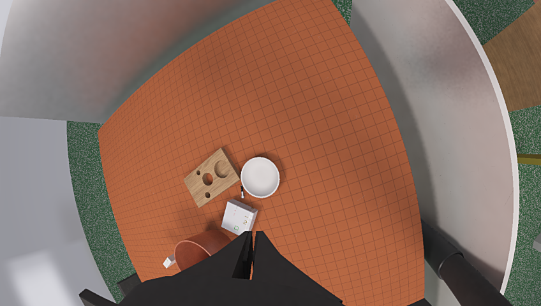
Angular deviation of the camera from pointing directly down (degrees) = 17
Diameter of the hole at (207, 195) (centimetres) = 1.7
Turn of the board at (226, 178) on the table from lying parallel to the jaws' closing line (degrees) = 34
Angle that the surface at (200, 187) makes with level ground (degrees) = 0
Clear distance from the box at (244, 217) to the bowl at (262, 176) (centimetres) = 3.6
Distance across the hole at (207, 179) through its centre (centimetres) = 3.4
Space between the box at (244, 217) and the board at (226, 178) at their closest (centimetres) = 2.7
